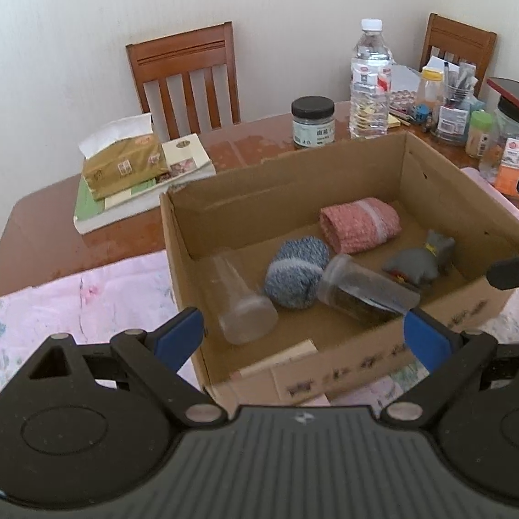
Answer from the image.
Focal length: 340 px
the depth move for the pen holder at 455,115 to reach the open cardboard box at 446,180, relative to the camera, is closer
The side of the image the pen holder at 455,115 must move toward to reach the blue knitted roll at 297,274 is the left.
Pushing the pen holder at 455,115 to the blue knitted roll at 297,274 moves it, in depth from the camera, closer
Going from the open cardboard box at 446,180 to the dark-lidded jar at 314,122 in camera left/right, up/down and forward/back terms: 5.4 in to the left, 4.6 in up and 7.1 in forward.
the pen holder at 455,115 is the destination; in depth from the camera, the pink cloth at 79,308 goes farther
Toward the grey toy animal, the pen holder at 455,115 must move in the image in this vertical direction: down.
